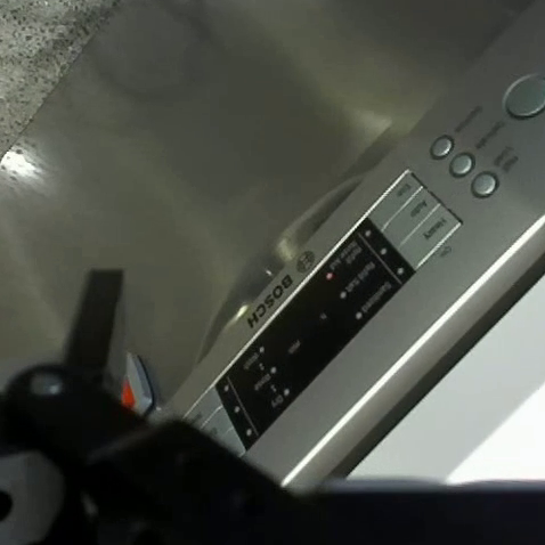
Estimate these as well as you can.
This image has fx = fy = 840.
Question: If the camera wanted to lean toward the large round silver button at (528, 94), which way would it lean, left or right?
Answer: right

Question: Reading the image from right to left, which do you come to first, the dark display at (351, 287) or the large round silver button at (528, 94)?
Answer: the large round silver button

